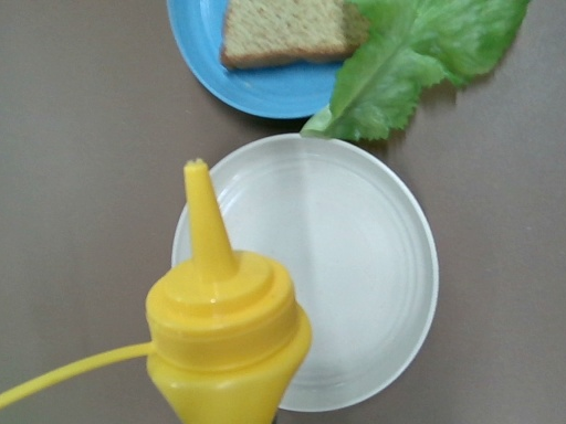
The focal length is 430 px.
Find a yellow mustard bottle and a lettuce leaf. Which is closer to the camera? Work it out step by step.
Yellow mustard bottle: at (230, 326), depth ≈ 9.4 cm
Lettuce leaf: at (425, 43), depth ≈ 25.3 cm
Compare the depths: 9.4 < 25.3
Closer: yellow mustard bottle
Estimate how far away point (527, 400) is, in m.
0.285
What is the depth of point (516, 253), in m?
0.277
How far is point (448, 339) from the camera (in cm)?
29.9
